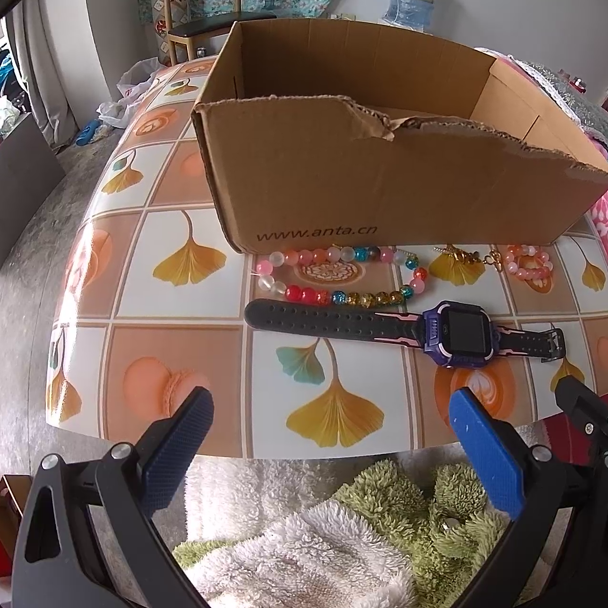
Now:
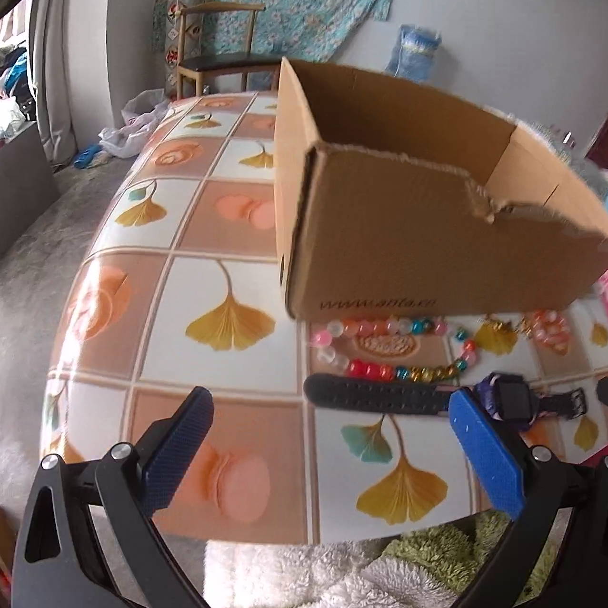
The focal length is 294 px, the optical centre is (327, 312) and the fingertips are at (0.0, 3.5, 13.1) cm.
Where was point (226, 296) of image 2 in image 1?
[187, 239]
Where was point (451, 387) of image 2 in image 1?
[395, 314]
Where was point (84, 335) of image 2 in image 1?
[77, 288]
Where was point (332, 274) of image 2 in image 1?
[255, 209]
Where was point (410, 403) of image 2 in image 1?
[345, 327]
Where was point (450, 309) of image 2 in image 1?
[399, 237]
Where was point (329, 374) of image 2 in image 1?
[268, 300]
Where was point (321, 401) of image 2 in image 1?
[259, 324]
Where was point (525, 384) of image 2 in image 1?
[484, 316]
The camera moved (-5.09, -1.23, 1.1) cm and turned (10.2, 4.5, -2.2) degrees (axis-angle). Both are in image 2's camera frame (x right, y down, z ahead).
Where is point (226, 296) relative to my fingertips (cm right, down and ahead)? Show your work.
Same point in image 1: (187, 239)
Lens distortion: too large to triangulate
Estimated depth ≈ 17.7 cm
Right of the camera ≈ -6.4 cm
Down from the camera ≈ -1.0 cm
Offset = (right, down, depth) − fingertips = (-6.4, -1.0, 17.7) − (0.0, 3.5, 13.1) = (-6.4, -4.5, 4.6) cm
Between the fingers? no
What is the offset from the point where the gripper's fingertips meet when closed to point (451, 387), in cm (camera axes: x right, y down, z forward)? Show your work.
Same point in image 1: (395, 314)
Lens distortion: too large to triangulate
Estimated depth ≈ 16.8 cm
Right of the camera ≈ 7.7 cm
Down from the camera ≈ 4.7 cm
Offset = (right, down, depth) − fingertips = (7.7, 4.7, 16.8) − (0.0, 3.5, 13.1) = (7.7, 1.2, 3.7) cm
Between the fingers? no
